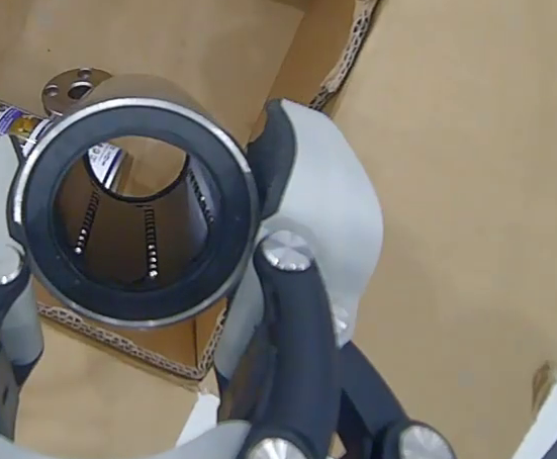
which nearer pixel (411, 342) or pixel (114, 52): pixel (411, 342)
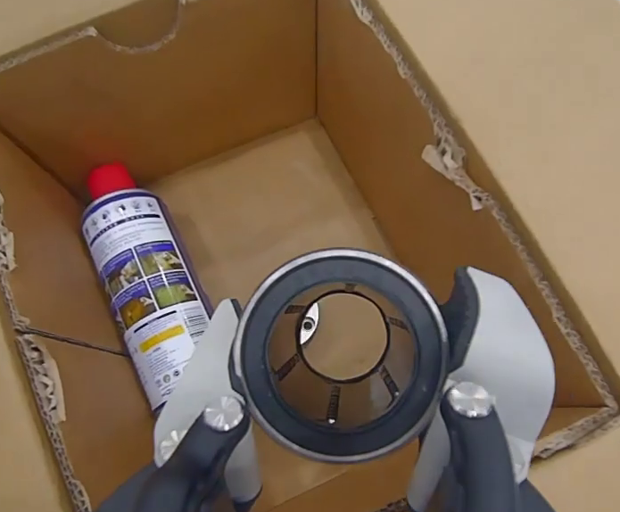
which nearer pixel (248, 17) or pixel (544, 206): pixel (544, 206)
